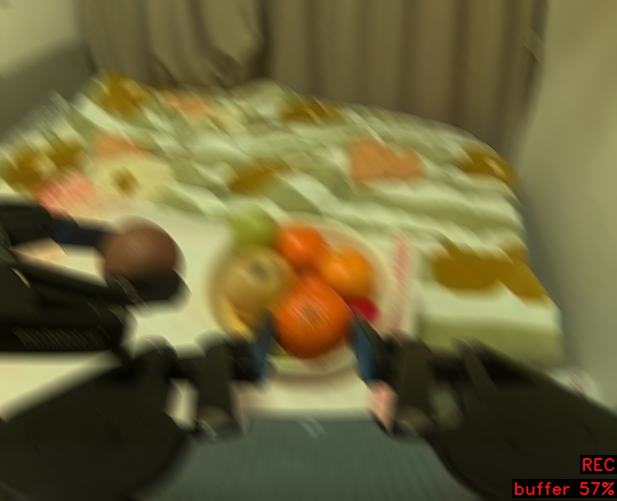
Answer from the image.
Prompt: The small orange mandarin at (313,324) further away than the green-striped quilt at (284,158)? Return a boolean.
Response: false

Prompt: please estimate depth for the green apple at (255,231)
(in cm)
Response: Maybe 35.5 centimetres.

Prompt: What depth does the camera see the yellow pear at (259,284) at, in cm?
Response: 30.9 centimetres.

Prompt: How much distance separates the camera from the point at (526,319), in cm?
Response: Depth: 44.3 centimetres.

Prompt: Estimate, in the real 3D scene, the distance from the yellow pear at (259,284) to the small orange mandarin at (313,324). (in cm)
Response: They're about 18.5 centimetres apart.

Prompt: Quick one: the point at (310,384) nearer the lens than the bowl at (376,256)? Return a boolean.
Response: true

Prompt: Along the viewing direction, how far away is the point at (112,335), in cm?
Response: About 11.4 centimetres from the camera.

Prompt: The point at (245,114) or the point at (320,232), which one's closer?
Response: The point at (320,232) is closer to the camera.

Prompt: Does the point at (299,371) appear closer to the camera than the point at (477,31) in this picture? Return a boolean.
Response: true

